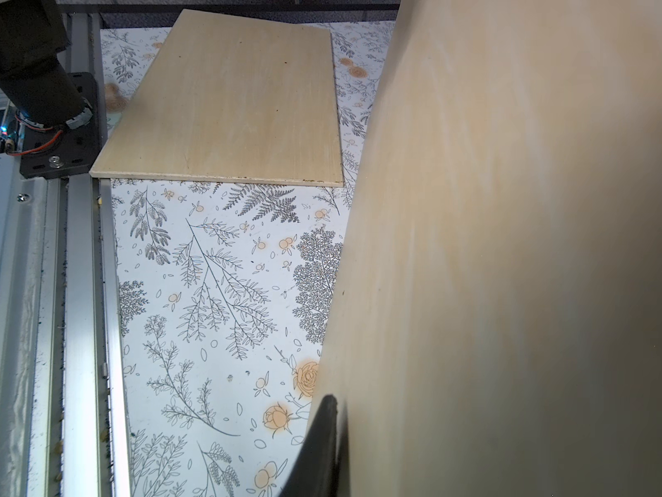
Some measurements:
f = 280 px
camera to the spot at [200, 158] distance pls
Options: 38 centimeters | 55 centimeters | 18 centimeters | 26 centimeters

38 centimeters

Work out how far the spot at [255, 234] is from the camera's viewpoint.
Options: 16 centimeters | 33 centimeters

33 centimeters

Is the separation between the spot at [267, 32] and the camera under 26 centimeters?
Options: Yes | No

No

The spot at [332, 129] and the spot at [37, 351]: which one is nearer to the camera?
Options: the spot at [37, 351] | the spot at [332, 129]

the spot at [37, 351]

